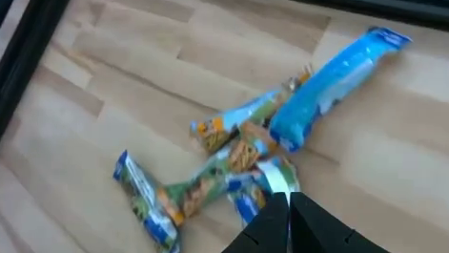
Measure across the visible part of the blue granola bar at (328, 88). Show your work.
Real size: about 12.9 cm
Opposite edges: (276, 140), (389, 30)
Size in pixels = sqrt((389 - 276)^2 + (140 - 30)^2) = 158 px
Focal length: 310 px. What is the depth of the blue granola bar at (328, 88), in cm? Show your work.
Depth = focal length * real size / size in pixels = 310 * 12.9 / 158 = 25.3 cm
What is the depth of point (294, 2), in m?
0.307
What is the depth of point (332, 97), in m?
0.253
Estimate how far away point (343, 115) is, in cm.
26.2
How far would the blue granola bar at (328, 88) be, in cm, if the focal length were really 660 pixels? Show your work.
Depth = focal length * real size / size in pixels = 660 * 12.9 / 158 = 53.9 cm
